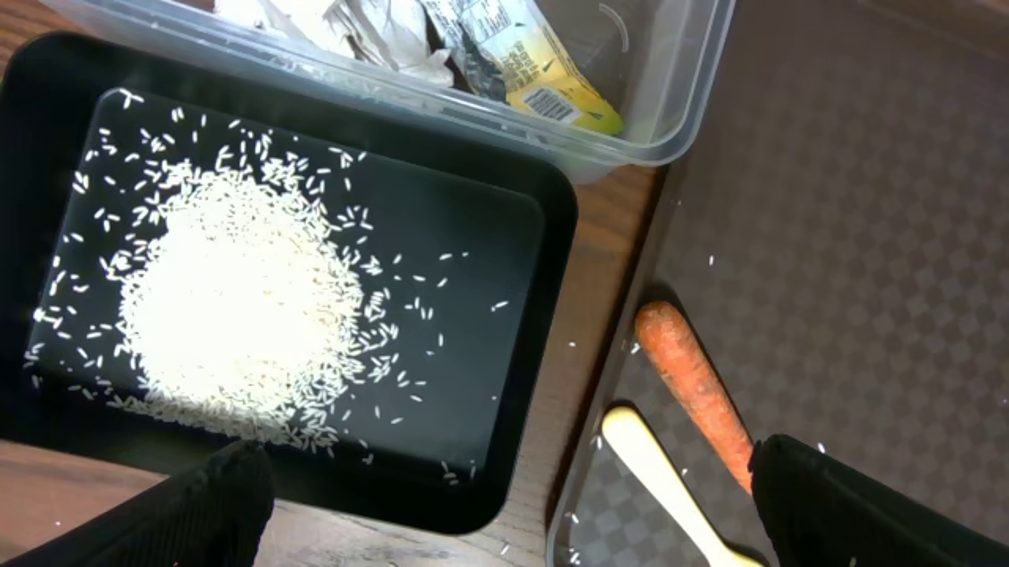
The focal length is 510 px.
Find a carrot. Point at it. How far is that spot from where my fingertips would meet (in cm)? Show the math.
Where the fingertips would meet: pixel (503, 465), depth ~ 9.5 cm
Carrot: pixel (667, 339), depth ~ 27.3 cm
Forward = object depth - fingertip depth = 27.3 - 9.5 = 17.8 cm
Right of the fingertips ~ 8.5 cm
Down from the fingertips ~ -0.4 cm
Straight-line distance = sqrt(forward**2 + right**2 + down**2) = sqrt(17.8**2 + 8.5**2 + (-0.4)**2) = 19.7 cm
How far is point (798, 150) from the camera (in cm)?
30.3
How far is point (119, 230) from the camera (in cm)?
26.8
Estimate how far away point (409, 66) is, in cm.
25.1
